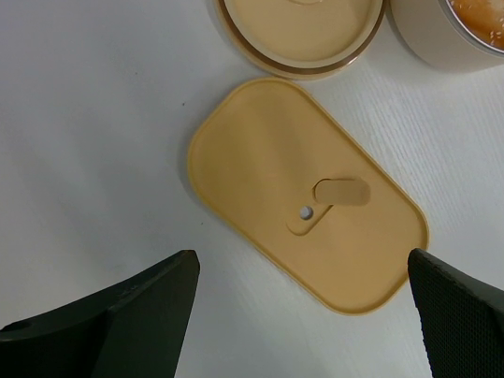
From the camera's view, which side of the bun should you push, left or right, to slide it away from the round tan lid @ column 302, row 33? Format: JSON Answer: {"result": "left"}
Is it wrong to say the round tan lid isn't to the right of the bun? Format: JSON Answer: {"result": "no"}
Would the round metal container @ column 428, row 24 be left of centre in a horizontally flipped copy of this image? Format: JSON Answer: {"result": "yes"}
